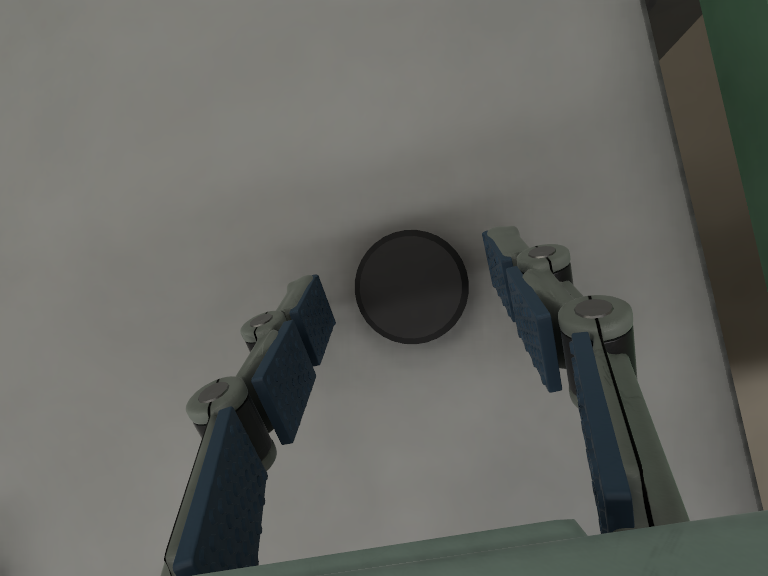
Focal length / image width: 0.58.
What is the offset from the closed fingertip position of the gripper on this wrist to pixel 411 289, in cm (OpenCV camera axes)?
(0.4, -0.4, 2.3)

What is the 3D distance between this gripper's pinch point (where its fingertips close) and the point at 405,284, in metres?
0.03

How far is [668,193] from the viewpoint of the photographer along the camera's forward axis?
192 millimetres

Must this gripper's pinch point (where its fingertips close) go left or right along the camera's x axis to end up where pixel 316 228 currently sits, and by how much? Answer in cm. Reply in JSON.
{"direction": "left", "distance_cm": 4.0}

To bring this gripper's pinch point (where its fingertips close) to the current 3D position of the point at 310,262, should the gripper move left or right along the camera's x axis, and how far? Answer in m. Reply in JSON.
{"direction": "left", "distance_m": 0.043}

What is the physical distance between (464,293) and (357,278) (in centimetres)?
4.7

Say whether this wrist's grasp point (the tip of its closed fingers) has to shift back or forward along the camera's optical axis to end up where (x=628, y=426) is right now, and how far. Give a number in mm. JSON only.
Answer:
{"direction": "back", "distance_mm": 96}

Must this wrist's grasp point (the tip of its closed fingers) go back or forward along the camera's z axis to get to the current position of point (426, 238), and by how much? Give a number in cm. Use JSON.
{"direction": "forward", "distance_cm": 2.2}

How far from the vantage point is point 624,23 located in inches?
7.63

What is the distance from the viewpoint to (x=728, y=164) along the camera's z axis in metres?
0.91

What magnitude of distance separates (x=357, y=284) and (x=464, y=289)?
0.152ft

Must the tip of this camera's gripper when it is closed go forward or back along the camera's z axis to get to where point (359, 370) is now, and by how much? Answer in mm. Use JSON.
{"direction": "forward", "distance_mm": 45}

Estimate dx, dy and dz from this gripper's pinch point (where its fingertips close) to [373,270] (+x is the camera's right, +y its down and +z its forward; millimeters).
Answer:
(-12, -12, 26)

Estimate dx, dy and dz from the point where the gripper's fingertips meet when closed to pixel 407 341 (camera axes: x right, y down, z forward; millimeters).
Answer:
(2, 19, 26)

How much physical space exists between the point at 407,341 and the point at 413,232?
0.155 feet

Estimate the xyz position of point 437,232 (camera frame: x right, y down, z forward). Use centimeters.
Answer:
(2.5, -2.6, 20.8)

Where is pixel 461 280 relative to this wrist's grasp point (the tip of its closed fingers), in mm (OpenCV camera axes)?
(25, -8, 20)

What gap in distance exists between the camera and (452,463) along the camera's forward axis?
209 mm

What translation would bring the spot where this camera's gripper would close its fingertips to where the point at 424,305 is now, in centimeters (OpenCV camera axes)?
(0.9, 0.3, 2.3)

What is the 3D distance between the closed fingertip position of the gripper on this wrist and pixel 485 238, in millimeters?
39
